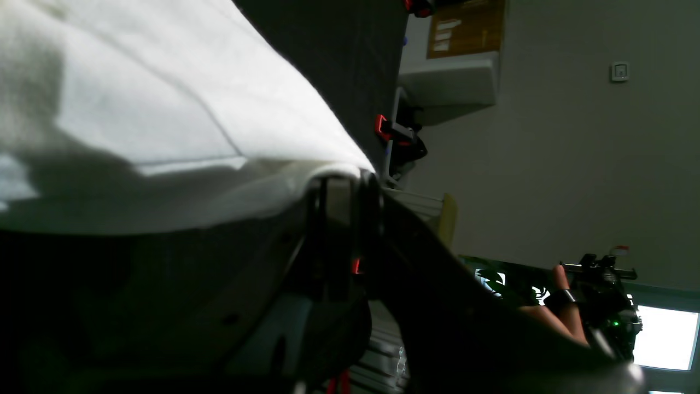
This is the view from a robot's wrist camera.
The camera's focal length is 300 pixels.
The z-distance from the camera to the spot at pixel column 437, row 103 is 1969 mm.
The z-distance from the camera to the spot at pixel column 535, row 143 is 1647 mm.
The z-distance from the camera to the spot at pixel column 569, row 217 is 1528 mm.
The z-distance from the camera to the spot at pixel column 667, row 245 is 1332 mm.
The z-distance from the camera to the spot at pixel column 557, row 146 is 1591 mm.
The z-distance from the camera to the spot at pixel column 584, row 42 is 1564 mm.
